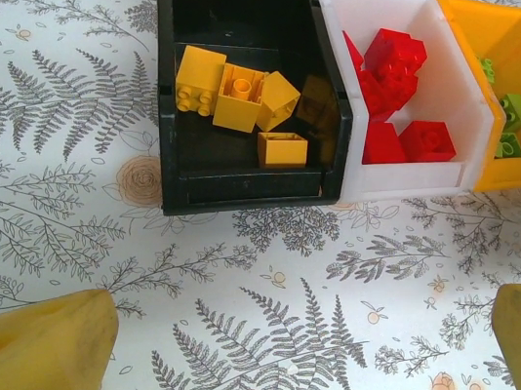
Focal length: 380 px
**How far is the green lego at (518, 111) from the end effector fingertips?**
0.366 m

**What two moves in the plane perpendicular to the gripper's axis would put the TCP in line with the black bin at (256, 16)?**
left 0.038 m / up 0.045 m

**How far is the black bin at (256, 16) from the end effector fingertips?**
0.283 m

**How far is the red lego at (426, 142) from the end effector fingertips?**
0.243 m

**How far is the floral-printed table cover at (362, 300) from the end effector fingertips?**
0.196 m

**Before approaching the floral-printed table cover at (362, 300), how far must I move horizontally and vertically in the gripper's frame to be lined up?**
right 0.045 m / down 0.136 m

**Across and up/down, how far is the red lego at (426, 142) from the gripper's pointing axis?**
right 0.102 m / down 0.046 m

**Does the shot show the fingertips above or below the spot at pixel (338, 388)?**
above

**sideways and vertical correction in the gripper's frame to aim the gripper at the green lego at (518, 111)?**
right 0.217 m / down 0.043 m

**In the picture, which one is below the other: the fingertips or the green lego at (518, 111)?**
the fingertips

